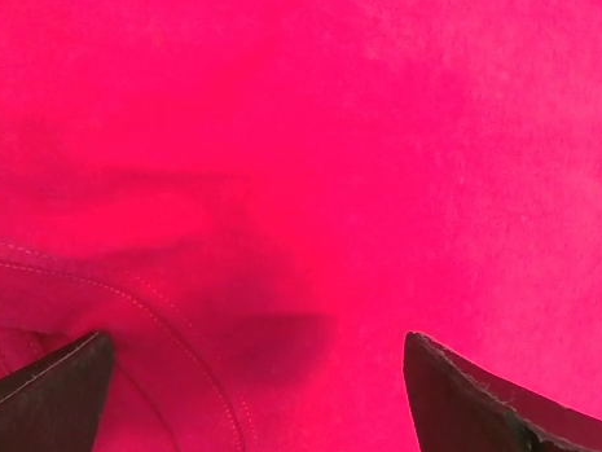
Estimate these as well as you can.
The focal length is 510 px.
Work out how far the collar @ x=171, y=334 is from the camera's viewpoint. In centimetres, please.

15.2 cm.

Less than 30 cm between the lens and pixel x=275, y=282?

Yes.

How far away from the viewer does pixel x=267, y=51 sit (centimetres)?

15.4 cm.

Can you tell if pixel x=568, y=324 is more than 40 cm away from the camera?

No.

Depth estimate for pixel x=31, y=338, please. In centimetres, please.

13.8 cm.

Which is the closer of the two, pixel x=576, y=219 or pixel x=335, y=40?

Pixel x=335, y=40.

How far from the collar @ x=171, y=334 is pixel x=335, y=40 (centimetres)?

10.5 cm.

Is distance camera to pixel x=262, y=399 smaller than 23 cm?

Yes.

